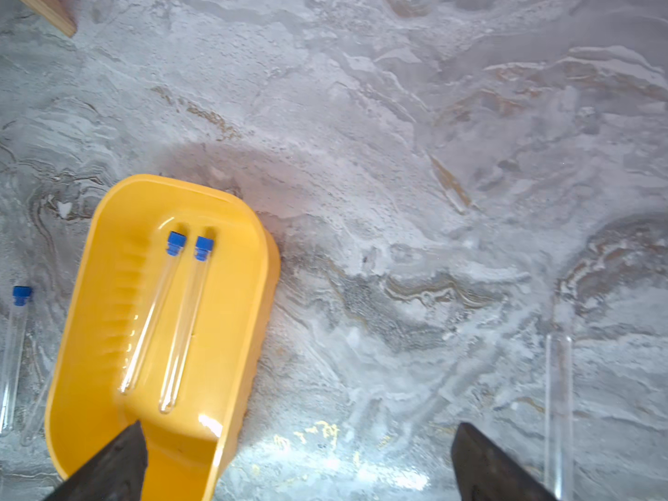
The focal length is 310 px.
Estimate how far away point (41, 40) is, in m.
0.387
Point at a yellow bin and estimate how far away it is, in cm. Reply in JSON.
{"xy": [150, 207], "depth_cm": 29.3}
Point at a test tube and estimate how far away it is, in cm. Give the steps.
Position in the image: (175, 238)
Edges: (120, 392), (176, 232)
Size in the image = √((176 - 120)² + (392 - 232)²) = 170 px
True size ≈ 16.1 cm
Distance from the camera = focal length · true size / size in the image = 310 · 16.1 / 170 = 29.4 cm
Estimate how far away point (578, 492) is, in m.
0.215
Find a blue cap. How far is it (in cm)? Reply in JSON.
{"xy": [202, 244], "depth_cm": 29.1}
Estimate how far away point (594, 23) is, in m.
0.229
